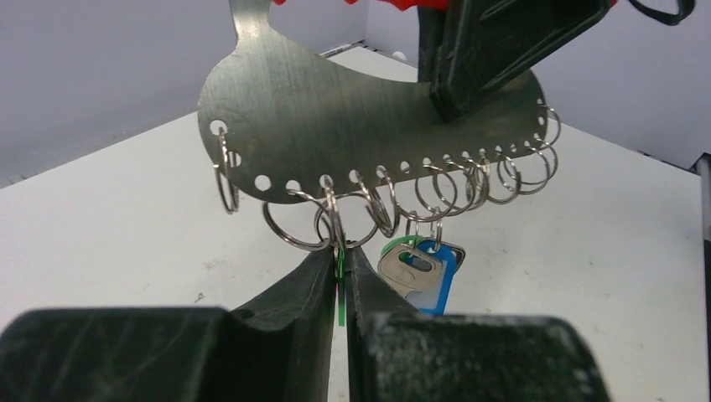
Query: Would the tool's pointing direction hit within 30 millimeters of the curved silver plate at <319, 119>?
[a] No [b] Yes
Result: [a]
